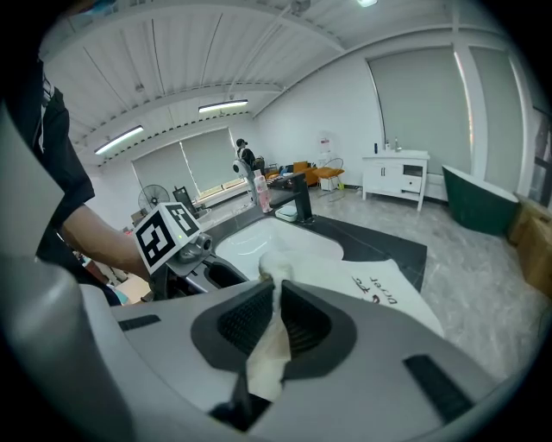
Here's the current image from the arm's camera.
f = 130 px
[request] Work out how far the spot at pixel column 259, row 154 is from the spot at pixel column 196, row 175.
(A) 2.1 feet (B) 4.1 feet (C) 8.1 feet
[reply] C
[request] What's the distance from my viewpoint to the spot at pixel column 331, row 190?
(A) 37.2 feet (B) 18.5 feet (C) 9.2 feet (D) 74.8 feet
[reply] C
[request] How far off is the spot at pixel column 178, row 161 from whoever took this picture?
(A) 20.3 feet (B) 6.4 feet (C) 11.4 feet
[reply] C
